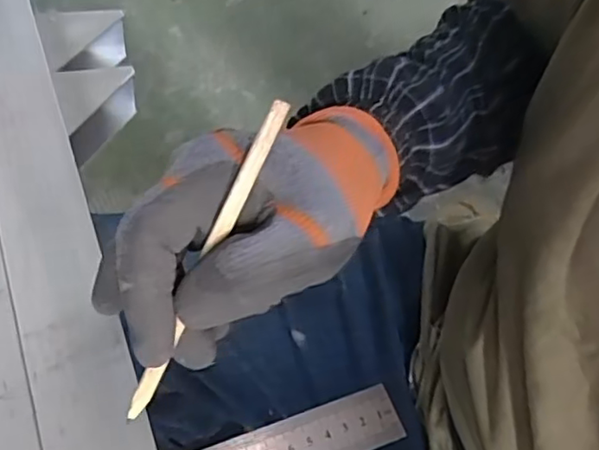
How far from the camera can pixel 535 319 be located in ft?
0.987

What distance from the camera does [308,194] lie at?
0.255 metres

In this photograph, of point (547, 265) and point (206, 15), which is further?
point (206, 15)

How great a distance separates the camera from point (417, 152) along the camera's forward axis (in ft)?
1.067

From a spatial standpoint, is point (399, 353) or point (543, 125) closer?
point (543, 125)

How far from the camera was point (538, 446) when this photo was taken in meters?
0.303

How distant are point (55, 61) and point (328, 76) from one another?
940 millimetres

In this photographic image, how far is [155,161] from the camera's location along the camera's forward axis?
3.684 ft

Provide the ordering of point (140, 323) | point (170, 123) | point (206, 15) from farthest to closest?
point (206, 15)
point (170, 123)
point (140, 323)

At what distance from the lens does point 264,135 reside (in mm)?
243

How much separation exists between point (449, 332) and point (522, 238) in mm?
110

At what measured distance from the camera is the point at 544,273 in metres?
0.292

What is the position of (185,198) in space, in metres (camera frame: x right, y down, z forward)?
(-0.045, -0.011, 0.246)

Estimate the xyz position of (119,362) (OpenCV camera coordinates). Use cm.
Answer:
(-9.2, 7.0, 31.5)

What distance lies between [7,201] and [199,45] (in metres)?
1.019

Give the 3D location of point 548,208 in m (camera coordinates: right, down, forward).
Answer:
(0.114, -0.008, 0.292)

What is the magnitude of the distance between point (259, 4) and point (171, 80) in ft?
1.044

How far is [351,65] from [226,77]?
305 mm

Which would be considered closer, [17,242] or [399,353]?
[17,242]

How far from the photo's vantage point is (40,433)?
0.290m

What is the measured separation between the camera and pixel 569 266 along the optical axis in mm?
281

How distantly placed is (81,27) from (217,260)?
36.7 cm

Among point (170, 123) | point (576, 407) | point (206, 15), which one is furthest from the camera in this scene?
point (206, 15)
